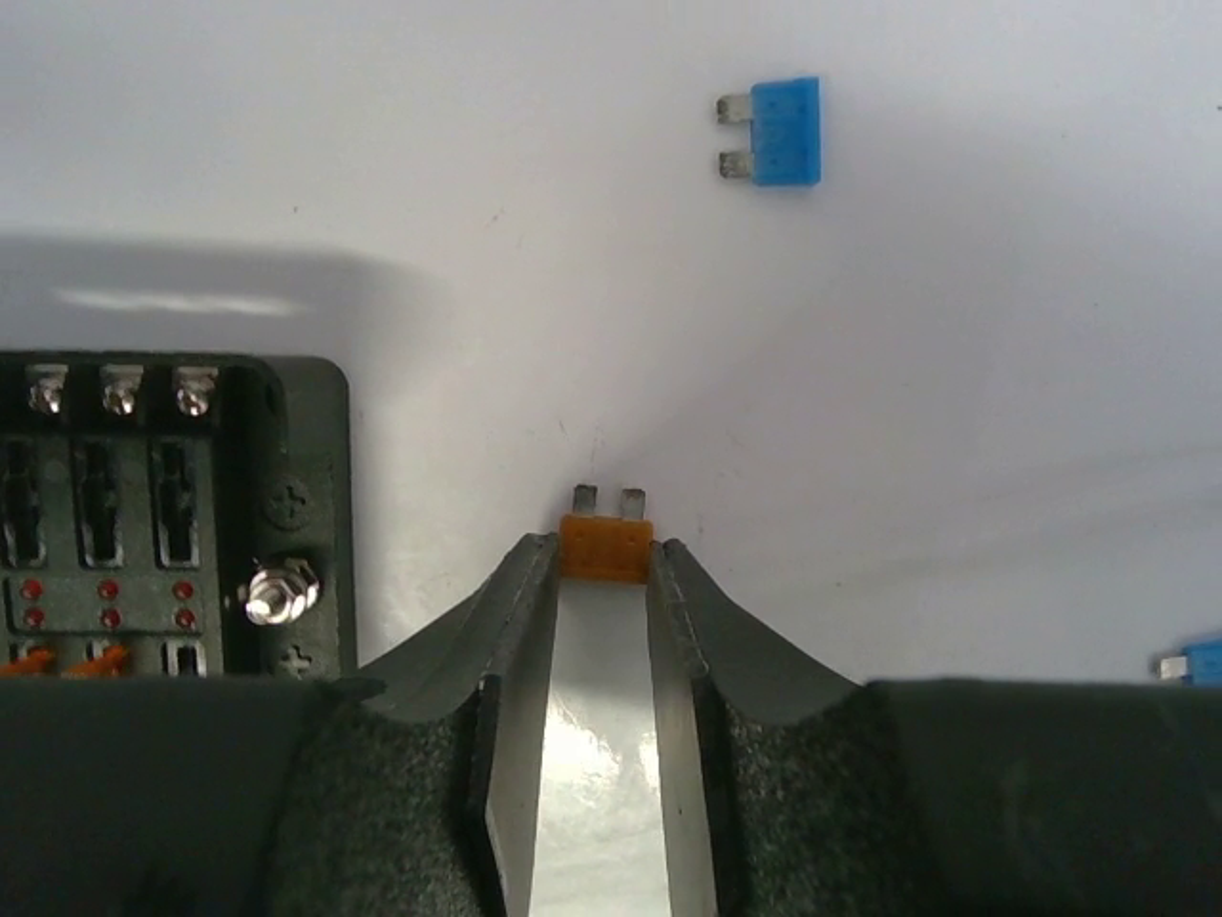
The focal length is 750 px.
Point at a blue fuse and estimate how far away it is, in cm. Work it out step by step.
Location: (778, 109)
Opposite edges: (767, 82), (770, 185)
Size in pixels = sqrt((770 - 767)^2 + (185 - 82)^2) = 103 px
Physical size: about 1.9 cm
Depth = focal length * physical size / size in pixels = 750 * 1.9 / 103 = 13.8 cm
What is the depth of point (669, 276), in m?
0.144
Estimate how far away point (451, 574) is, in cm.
15.2
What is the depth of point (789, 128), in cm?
13.8
